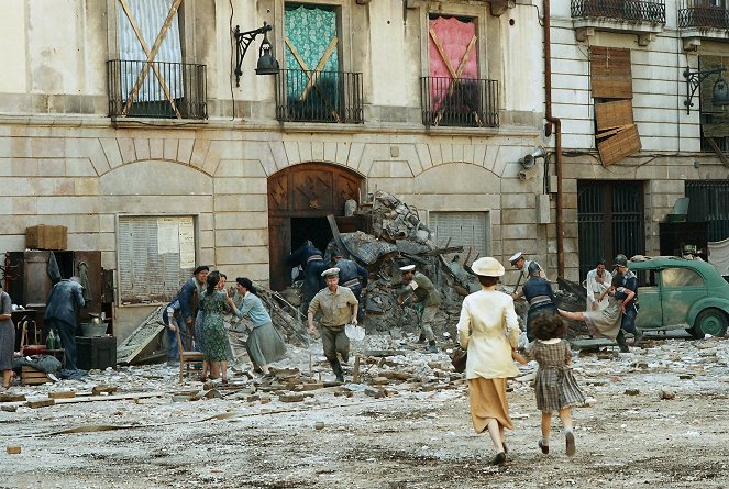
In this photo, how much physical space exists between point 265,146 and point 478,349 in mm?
16141

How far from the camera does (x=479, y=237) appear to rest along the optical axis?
103 ft

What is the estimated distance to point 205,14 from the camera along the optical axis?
2736 centimetres

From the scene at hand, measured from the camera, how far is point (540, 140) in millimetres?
32031

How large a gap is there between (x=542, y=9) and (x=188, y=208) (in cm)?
943

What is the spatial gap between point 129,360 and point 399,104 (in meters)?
9.09

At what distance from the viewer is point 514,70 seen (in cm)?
3153

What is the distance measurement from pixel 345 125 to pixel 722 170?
10692 mm

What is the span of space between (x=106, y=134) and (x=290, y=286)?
4837 millimetres

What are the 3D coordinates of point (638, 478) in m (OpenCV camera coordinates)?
(2.03, 1.74, 11.03)

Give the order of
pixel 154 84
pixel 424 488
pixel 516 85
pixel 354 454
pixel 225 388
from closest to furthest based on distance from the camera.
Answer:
pixel 424 488 → pixel 354 454 → pixel 225 388 → pixel 154 84 → pixel 516 85

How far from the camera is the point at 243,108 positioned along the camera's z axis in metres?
27.9

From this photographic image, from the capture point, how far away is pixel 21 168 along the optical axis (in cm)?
2562

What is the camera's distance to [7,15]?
25.4 m

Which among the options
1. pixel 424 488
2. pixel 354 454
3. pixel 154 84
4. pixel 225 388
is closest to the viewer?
pixel 424 488

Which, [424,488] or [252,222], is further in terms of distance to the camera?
[252,222]

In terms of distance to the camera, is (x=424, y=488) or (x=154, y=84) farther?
(x=154, y=84)

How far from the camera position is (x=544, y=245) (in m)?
32.2

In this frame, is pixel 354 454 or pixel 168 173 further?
pixel 168 173

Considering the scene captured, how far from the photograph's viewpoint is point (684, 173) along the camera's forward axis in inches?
1351

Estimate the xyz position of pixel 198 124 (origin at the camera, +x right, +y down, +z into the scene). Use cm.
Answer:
(-303, -219, 2714)

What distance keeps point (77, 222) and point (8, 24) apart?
11.8 ft

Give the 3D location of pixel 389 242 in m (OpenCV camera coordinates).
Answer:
(0.48, -0.04, 28.30)
